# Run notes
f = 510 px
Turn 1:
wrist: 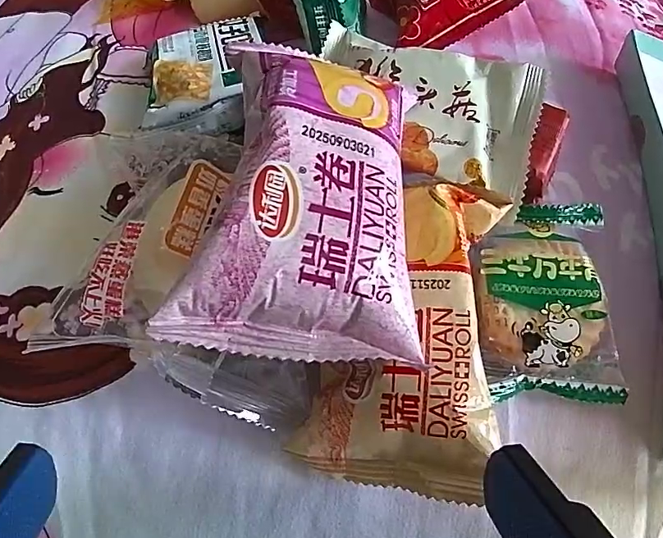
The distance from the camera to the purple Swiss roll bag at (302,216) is 4.5 inches.
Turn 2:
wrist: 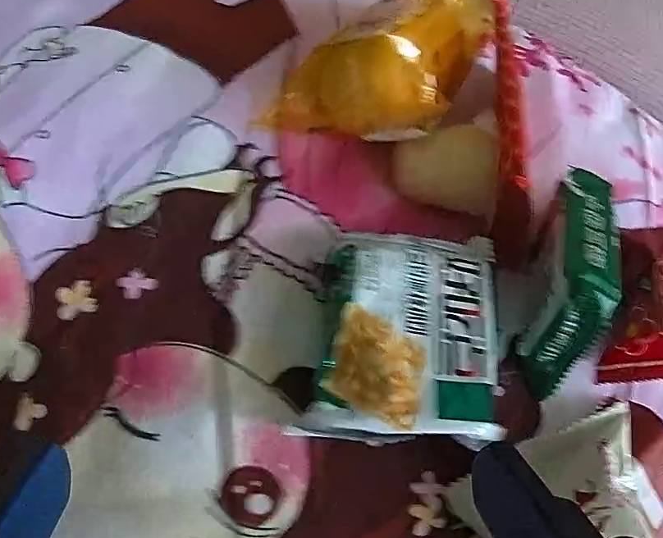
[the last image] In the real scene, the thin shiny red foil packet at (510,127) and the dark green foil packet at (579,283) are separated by 2.3 inches, point to point.
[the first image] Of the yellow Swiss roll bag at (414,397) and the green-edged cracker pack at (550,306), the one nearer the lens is the yellow Swiss roll bag.
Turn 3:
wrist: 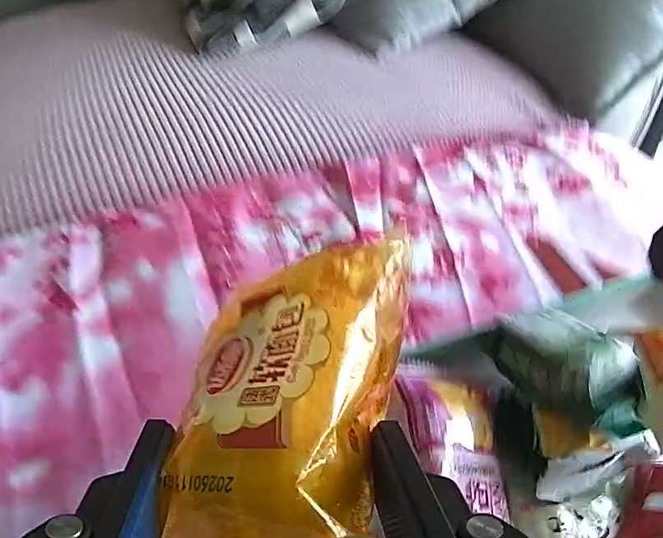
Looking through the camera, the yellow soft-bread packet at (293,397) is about 3.9 inches away.
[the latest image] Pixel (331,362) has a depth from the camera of 4.2 inches.
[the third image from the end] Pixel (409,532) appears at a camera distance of 5.5 inches.
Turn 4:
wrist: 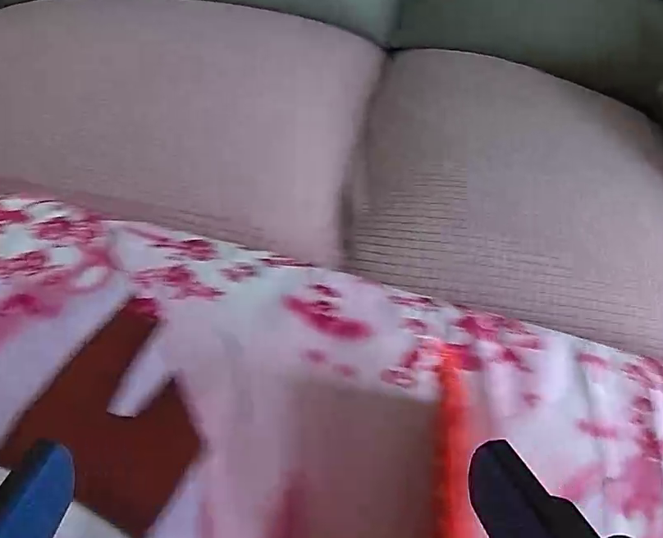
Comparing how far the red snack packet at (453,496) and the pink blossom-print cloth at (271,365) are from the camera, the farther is the pink blossom-print cloth.
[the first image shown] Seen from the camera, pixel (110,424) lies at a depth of 5.9 inches.
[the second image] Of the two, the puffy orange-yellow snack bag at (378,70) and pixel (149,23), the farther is pixel (149,23).
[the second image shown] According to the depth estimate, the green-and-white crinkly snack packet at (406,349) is 5.7 inches from the camera.
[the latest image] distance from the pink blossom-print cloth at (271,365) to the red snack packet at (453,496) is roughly 4.4 inches
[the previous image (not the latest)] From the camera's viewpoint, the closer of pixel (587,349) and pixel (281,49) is pixel (587,349).
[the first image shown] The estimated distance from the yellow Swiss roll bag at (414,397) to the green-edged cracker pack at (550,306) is 2.5 inches.
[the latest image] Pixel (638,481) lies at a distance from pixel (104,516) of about 10.5 inches.
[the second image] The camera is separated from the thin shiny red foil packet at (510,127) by 6.5 inches.
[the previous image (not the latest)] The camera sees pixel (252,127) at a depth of 14.8 inches.
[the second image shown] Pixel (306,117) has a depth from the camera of 7.4 inches.
